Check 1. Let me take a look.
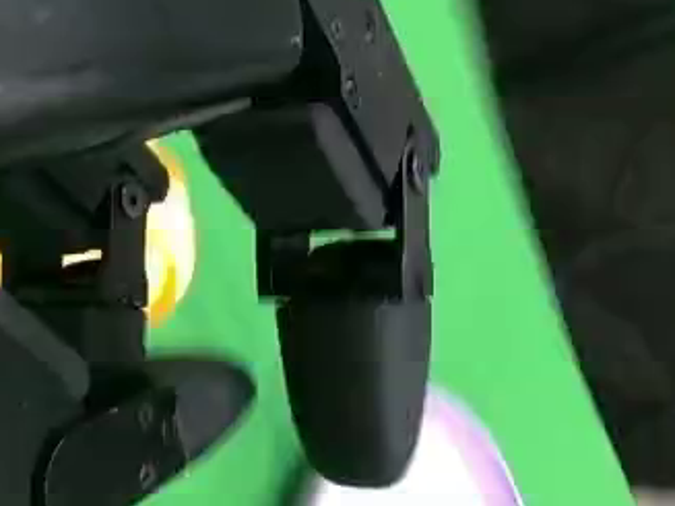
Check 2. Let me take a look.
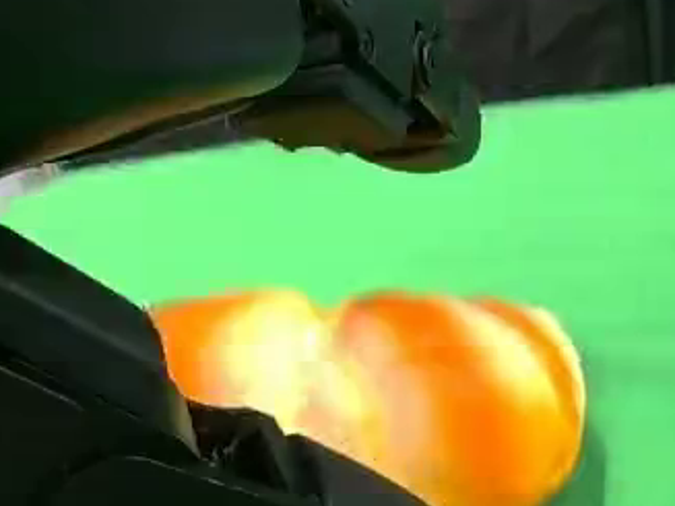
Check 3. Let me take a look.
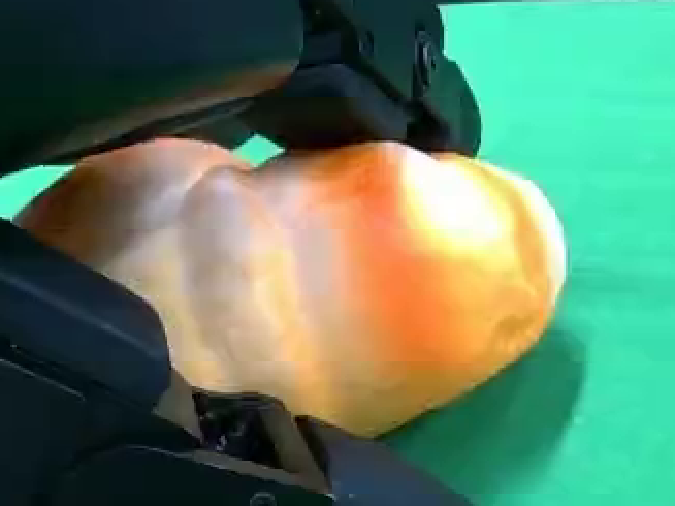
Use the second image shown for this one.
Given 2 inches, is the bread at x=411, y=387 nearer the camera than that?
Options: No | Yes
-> No
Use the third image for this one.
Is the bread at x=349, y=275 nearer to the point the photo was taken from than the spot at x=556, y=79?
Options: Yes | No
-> Yes
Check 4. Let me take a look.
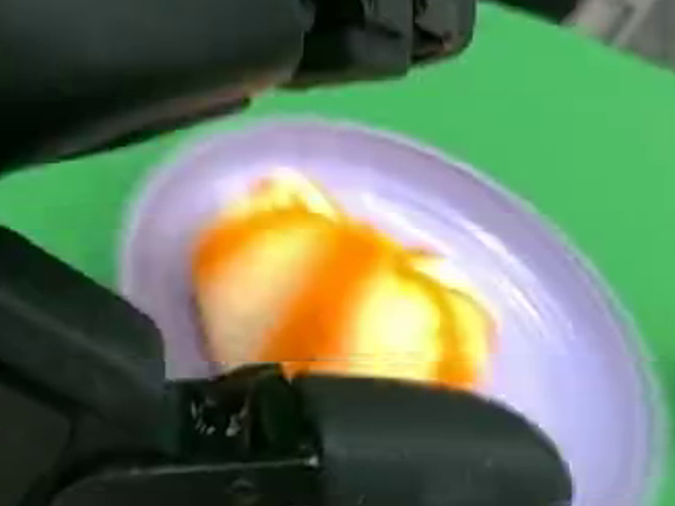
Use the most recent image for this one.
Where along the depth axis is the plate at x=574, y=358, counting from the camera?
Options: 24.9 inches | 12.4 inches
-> 12.4 inches
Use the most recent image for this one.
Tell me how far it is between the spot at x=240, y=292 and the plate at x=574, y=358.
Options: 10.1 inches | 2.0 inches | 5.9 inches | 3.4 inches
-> 5.9 inches
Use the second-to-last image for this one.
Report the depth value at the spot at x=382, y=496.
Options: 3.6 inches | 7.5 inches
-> 3.6 inches
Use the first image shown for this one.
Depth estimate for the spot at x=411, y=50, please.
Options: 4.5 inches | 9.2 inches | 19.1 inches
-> 19.1 inches
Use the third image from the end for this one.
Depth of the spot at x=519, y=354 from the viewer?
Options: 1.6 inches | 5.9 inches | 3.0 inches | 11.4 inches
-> 5.9 inches
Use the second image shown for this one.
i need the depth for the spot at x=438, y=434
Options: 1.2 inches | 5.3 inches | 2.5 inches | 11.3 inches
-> 5.3 inches
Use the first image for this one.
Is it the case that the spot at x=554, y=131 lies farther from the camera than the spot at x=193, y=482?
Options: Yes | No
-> Yes
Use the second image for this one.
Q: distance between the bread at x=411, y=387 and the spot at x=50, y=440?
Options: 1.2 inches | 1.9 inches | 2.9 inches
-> 2.9 inches
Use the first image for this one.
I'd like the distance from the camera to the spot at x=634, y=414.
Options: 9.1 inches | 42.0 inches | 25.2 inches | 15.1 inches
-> 42.0 inches
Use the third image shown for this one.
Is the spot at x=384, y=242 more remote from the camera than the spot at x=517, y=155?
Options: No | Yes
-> No
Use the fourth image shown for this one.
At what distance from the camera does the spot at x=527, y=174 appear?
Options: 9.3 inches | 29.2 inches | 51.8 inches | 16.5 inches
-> 16.5 inches
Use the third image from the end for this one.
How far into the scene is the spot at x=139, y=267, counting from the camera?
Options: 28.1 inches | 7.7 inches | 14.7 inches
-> 14.7 inches
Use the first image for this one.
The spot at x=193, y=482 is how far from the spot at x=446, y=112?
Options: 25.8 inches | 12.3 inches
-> 12.3 inches
